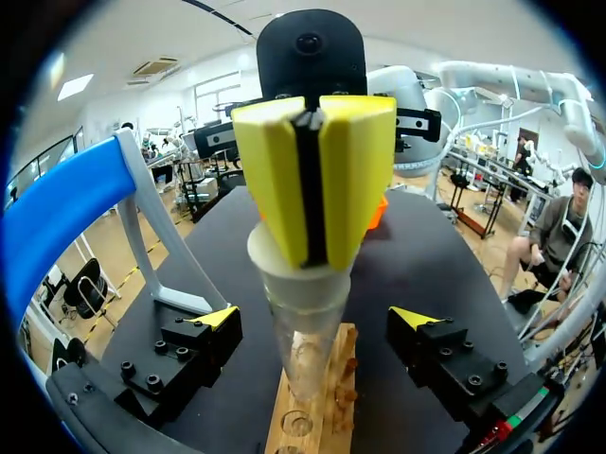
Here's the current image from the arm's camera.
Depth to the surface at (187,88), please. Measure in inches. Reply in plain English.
The range from the camera to the surface at (187,88) is 154.6 inches.
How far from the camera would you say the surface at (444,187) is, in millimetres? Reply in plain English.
In camera coordinates, the surface at (444,187) has a depth of 2927 millimetres.
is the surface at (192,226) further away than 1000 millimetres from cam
Yes
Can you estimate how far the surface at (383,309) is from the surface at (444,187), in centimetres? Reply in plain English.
The surface at (383,309) lies at a distance from the surface at (444,187) of about 359.6 centimetres.
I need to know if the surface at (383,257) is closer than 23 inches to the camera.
Yes
